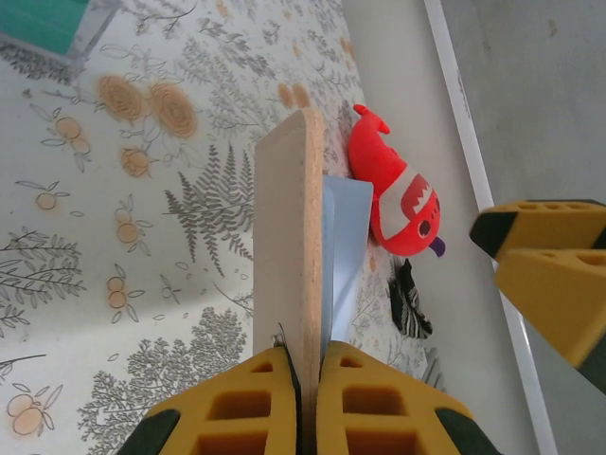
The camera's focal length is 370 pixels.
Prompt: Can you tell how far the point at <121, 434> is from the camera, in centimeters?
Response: 18.0 centimeters

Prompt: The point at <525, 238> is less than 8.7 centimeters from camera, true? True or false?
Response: false

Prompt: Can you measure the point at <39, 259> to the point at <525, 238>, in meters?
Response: 0.232 meters

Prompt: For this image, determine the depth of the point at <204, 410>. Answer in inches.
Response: 2.5 inches

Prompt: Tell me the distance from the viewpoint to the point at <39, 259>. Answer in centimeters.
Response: 16.6 centimeters

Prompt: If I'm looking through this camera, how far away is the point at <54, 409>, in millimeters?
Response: 158 millimeters

